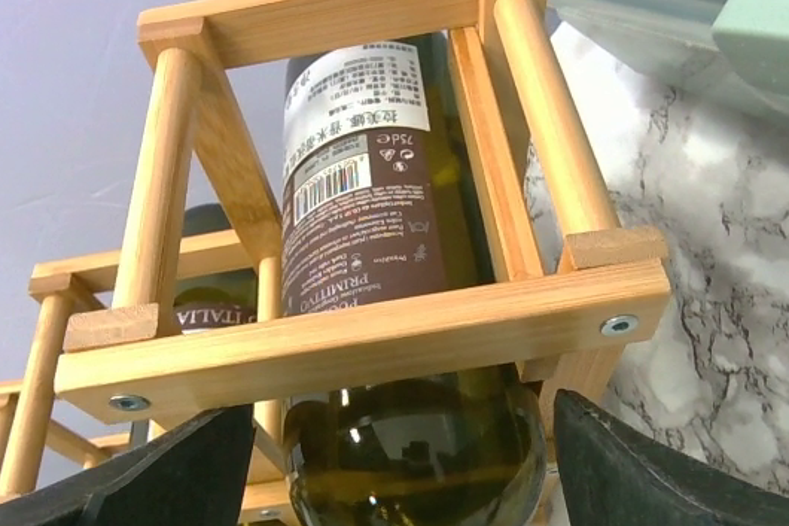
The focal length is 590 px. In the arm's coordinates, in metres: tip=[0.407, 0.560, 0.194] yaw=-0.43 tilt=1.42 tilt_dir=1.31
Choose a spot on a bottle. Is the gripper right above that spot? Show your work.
Bottle: pixel (417, 473)
Spot straight below the gripper: (401, 405)
Error right in the picture ≈ 0.003 m
Error up in the picture ≈ -0.018 m
Picture right, in the arm's axes = (cos(yaw), sin(yaw)) = (cos(-0.43), sin(-0.43)) = (0.909, -0.417)
Picture up, in the arm's axes = (-sin(yaw), cos(yaw)) = (0.417, 0.909)
Move = error right · picture right + error up · picture up = 0.003 · (0.909, -0.417) + (-0.018) · (0.417, 0.909) = (-0.005, -0.018) m
Target = tip + move = (0.407, 0.560) + (-0.005, -0.018) = (0.402, 0.542) m
Length of the move = √((-0.005)² + (-0.018)²) = 0.019 m
Lined up (within 0.02 m)? 0.019 < 0.02, so yes
